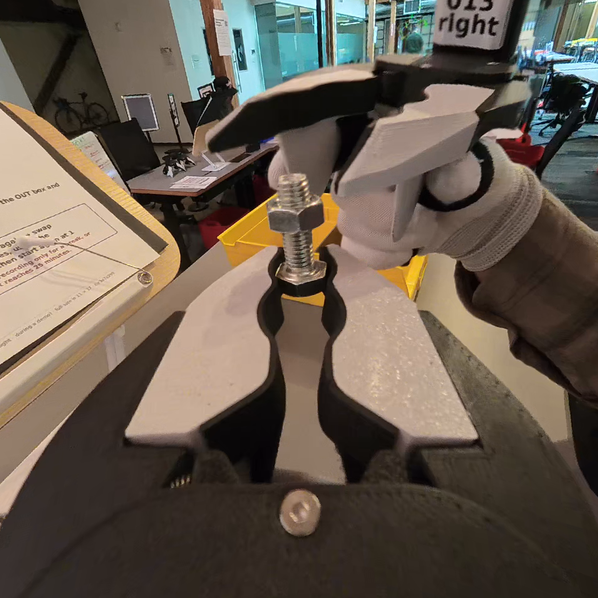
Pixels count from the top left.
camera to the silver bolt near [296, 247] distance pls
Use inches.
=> 4.1
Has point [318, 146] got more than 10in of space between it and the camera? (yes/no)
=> No.
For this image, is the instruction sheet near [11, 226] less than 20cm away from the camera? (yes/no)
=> No.
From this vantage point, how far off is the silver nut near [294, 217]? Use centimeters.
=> 9.3
